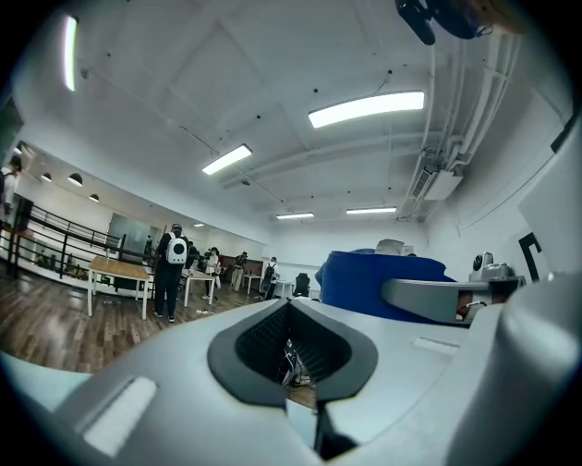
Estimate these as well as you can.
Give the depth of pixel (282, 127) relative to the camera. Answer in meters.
Its depth is about 2.079 m.

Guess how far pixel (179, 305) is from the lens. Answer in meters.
Depth: 2.423 m.

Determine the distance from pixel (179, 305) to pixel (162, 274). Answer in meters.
Best guess: 1.264 m.

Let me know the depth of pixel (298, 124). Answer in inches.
Approximately 77.9 in.

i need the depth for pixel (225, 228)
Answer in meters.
Roughly 4.058 m from the viewpoint.

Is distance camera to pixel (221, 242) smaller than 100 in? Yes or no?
no

